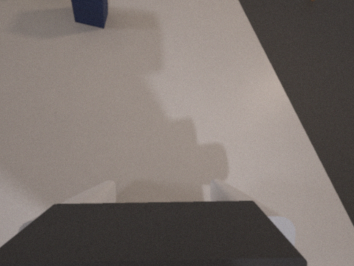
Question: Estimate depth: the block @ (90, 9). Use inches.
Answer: 7.7in

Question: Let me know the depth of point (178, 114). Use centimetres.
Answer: 18.8cm

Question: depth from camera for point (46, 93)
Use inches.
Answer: 6.3in

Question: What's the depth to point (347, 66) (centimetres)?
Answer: 171.2cm

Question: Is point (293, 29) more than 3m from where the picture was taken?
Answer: No

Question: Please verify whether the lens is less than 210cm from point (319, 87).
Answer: Yes

